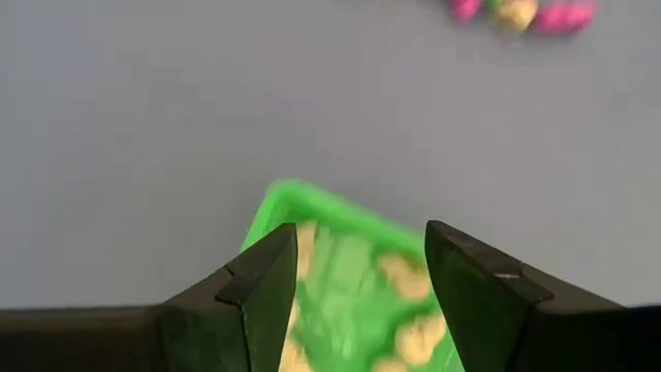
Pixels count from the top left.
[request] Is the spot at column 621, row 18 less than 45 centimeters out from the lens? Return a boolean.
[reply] True
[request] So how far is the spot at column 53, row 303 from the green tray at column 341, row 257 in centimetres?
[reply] That's roughly 15.5 centimeters.
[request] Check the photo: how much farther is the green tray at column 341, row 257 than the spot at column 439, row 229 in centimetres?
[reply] Approximately 9.5 centimeters.
